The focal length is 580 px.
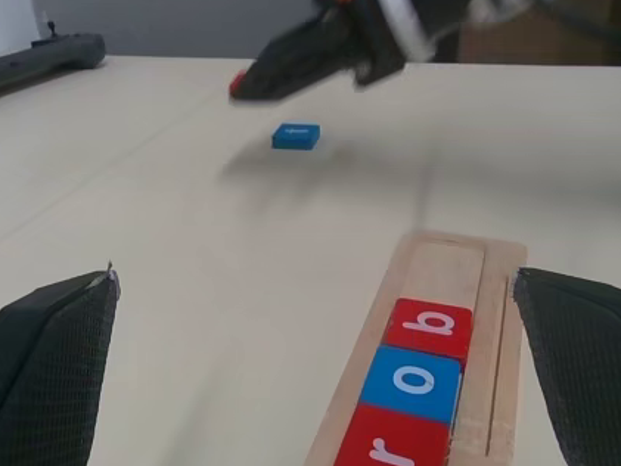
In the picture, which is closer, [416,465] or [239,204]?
[416,465]

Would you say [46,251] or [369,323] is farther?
[46,251]

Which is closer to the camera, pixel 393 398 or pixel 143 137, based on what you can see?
pixel 393 398

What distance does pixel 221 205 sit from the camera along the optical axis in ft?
1.192

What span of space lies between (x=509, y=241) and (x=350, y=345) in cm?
11.6

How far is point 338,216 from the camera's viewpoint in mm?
345

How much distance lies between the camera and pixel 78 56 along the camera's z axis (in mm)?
694

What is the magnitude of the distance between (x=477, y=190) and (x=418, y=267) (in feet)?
0.342

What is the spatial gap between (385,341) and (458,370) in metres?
0.029

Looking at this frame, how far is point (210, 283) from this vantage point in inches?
11.36

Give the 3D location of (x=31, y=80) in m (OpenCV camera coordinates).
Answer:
(-0.316, -0.175, 0.658)

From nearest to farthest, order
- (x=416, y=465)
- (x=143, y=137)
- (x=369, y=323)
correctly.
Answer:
1. (x=416, y=465)
2. (x=369, y=323)
3. (x=143, y=137)

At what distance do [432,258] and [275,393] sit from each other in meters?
0.109

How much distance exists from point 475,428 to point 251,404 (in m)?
0.078

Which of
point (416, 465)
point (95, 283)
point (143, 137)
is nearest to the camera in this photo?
point (95, 283)

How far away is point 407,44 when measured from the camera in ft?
1.041

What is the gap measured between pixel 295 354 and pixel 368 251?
0.285 ft

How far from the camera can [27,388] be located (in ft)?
0.218

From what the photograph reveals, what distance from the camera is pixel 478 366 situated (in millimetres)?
224

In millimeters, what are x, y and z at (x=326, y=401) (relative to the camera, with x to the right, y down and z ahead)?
(7, 63, 226)

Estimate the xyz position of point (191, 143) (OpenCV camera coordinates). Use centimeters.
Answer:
(-9.2, -7.1, 46.2)

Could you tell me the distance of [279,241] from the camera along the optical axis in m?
0.323

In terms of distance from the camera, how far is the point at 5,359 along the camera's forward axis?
2.62 inches
